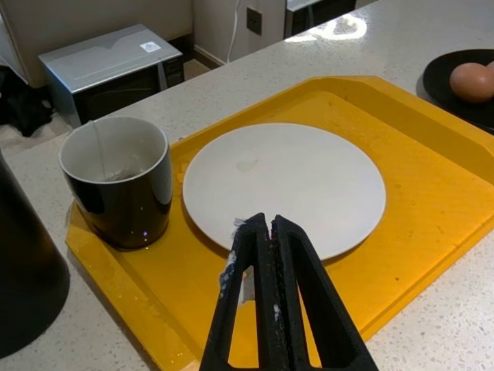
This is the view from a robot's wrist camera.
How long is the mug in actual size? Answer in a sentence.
The estimate for the length of the mug is 12.0 centimetres.

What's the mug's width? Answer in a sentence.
The breadth of the mug is about 8.5 centimetres.

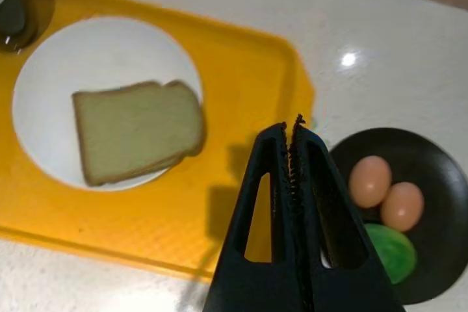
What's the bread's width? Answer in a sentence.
The breadth of the bread is about 13.1 centimetres.

